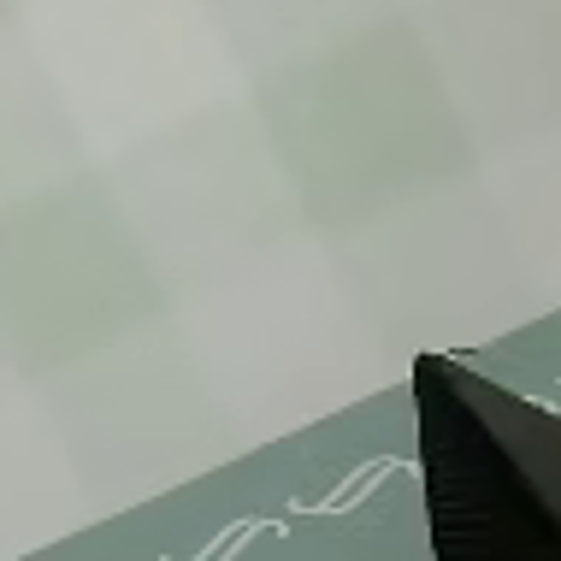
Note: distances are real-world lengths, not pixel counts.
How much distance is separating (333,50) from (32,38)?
0.224 ft

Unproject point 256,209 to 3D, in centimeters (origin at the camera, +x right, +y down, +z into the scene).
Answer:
(-0.5, -1.6, 32.7)

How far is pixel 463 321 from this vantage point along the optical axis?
1.094ft

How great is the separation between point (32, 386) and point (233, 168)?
0.234 ft

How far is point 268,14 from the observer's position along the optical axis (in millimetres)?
317

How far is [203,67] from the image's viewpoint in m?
0.319

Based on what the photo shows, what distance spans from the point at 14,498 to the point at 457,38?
151mm

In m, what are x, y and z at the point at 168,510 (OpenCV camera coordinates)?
(-0.027, 0.055, 0.344)

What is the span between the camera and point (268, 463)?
34.1 centimetres

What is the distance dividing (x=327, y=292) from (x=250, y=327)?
0.020 metres

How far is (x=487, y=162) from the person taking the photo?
325 mm

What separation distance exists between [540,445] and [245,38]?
0.746 feet

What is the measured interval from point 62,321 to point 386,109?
0.297 feet

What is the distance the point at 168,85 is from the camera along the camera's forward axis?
0.320 meters

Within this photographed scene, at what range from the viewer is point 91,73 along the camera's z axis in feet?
1.048

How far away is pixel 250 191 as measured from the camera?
1.070 ft

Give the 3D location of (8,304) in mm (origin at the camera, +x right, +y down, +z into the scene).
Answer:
(-64, 6, 332)

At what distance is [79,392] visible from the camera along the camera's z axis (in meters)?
0.338
